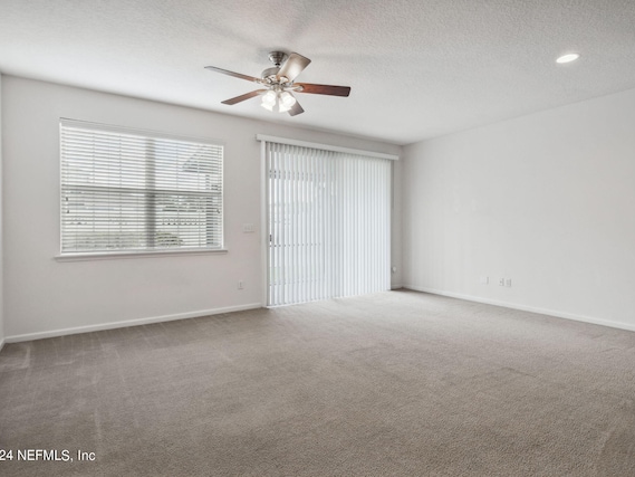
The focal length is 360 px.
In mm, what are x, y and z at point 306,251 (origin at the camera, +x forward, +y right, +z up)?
(5775, -171, -214)

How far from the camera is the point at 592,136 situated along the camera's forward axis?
4.37m

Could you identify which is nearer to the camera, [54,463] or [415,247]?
[54,463]

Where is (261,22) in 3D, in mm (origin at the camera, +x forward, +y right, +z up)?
(2789, -424, 1651)

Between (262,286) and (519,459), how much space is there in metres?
4.06

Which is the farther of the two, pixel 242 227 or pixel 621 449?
pixel 242 227

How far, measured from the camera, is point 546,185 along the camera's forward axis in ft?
15.9

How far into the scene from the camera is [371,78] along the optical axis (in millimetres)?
3821

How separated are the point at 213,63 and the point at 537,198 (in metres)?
4.46

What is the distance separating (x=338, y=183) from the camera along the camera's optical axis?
617 centimetres

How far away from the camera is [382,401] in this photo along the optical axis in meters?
2.48

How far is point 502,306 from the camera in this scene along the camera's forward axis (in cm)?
534

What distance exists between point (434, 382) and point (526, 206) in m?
3.50

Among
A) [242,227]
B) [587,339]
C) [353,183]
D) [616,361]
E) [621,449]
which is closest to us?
[621,449]

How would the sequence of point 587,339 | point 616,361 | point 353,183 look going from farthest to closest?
point 353,183 → point 587,339 → point 616,361

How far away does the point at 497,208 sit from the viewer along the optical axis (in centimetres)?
545

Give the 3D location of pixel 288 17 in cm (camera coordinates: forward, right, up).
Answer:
(272, -21, 165)

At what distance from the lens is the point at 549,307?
485 centimetres

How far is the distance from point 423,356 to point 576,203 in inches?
120

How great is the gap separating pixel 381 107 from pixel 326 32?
2014 millimetres

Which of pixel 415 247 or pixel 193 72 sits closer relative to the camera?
pixel 193 72

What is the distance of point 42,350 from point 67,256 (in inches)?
39.9

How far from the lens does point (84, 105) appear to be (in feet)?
13.8
